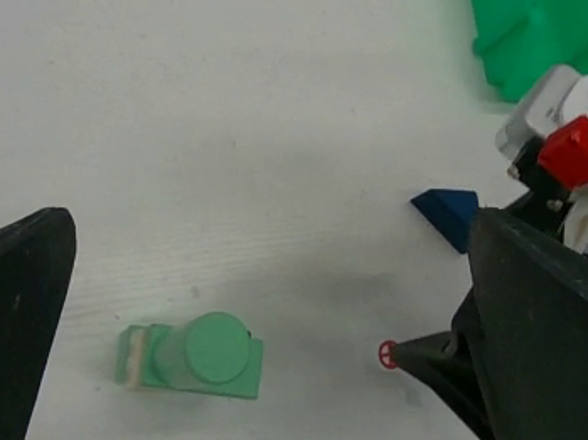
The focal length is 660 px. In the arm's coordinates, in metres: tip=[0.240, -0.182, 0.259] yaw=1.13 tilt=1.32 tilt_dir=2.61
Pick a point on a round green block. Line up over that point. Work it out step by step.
Round green block: pixel (201, 353)
Spot straight below the gripper: (119, 378)
Error right in the image: about 0.018 m
Error up in the image: about -0.001 m
Image right, in the arm's axes = (cos(yaw), sin(yaw)) = (cos(1.13), sin(1.13)) = (0.427, 0.904)
Image up, in the arm's axes = (-sin(yaw), cos(yaw)) = (-0.904, 0.427)
Move = error right * image right + error up * image up = 0.018 * (0.427, 0.904) + (-0.001) * (-0.904, 0.427) = (0.009, 0.016) m
Goal = tip + move = (0.240, -0.182) + (0.009, 0.016) = (0.249, -0.166) m
Distance to move = sqrt(0.009^2 + 0.016^2) = 0.018 m
Already lined up (within 0.02 m)? 0.018 < 0.02, so yes
